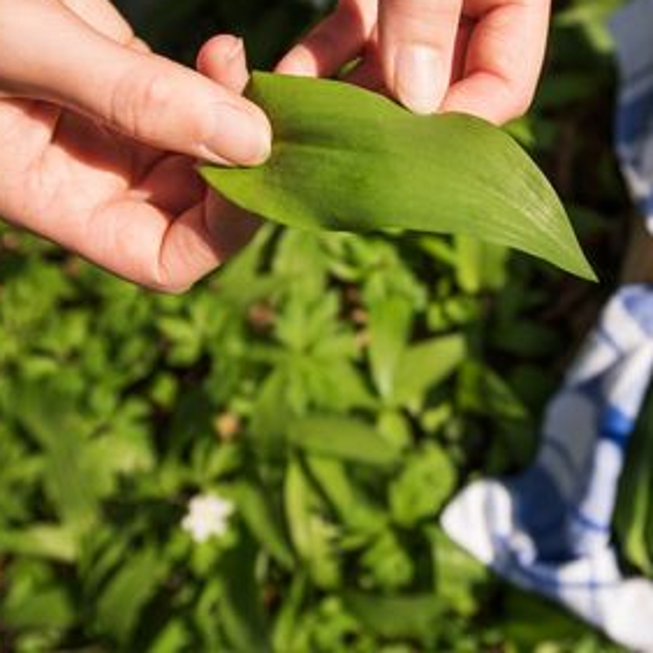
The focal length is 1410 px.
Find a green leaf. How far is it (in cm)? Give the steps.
Position in the image: (397, 170)
Edges: (202, 170), (563, 211)
Span in the image = sqrt((563 - 202)^2 + (211 - 170)^2) = 363 px
Real span: about 9.0 cm
Distance = focal length * real span / span in the image = 1410 * 9.0 / 363 = 35.0 cm
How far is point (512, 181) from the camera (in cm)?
34.0
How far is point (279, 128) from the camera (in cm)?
36.4
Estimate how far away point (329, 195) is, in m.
0.352
